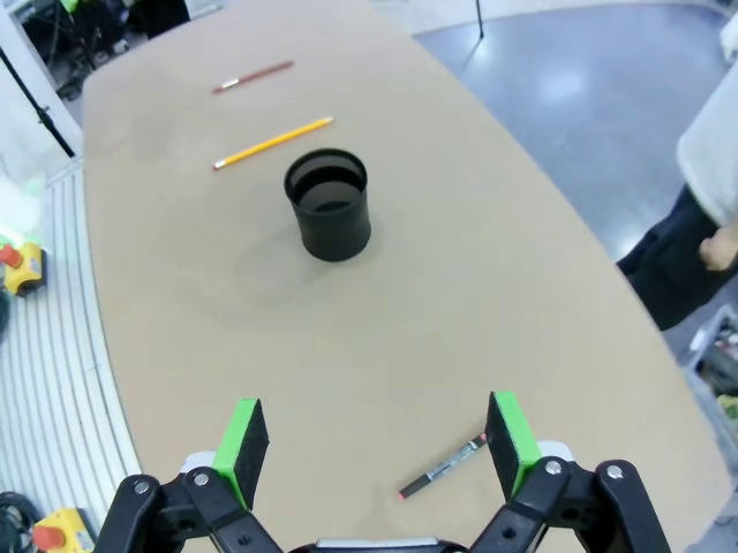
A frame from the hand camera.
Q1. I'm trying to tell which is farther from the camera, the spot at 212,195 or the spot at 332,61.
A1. The spot at 332,61

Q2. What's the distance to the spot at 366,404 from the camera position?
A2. Approximately 41.3 cm

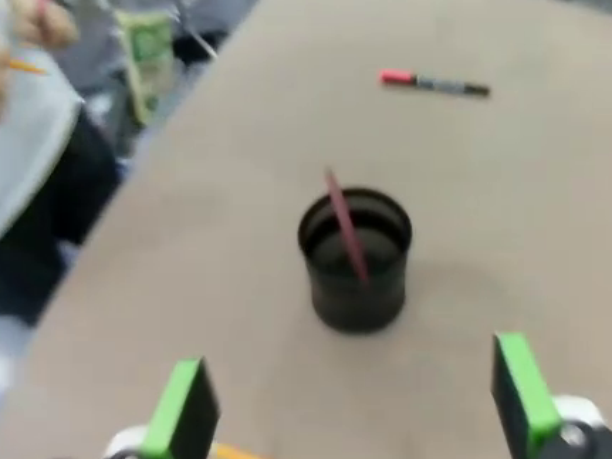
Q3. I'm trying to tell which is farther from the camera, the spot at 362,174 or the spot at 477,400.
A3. The spot at 362,174

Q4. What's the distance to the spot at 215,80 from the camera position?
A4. Approximately 63.3 cm

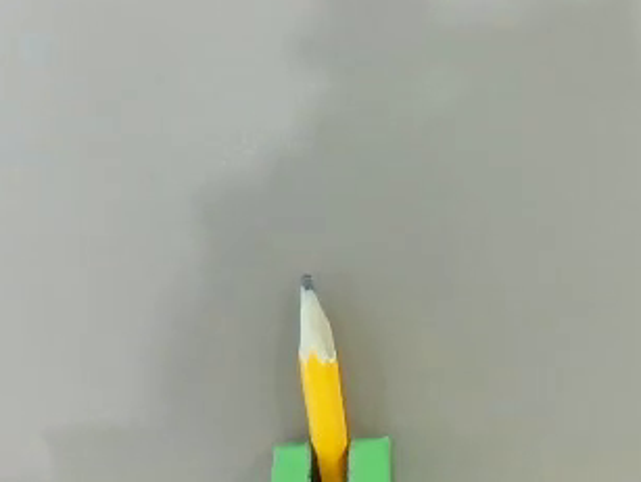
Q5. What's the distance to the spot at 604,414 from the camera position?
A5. Approximately 15.3 cm

